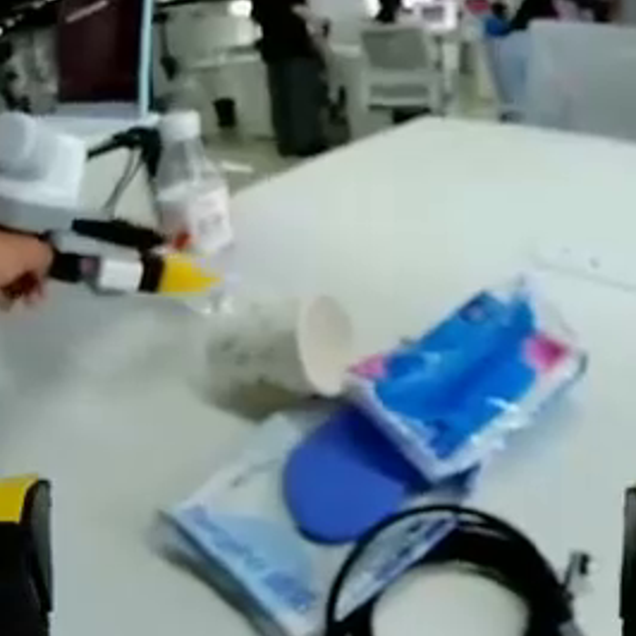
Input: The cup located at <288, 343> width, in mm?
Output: 54mm
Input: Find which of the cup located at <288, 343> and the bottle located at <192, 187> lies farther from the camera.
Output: the bottle
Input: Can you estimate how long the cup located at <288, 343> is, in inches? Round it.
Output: 4in
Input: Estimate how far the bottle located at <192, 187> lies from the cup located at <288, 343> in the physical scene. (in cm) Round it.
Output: 18cm
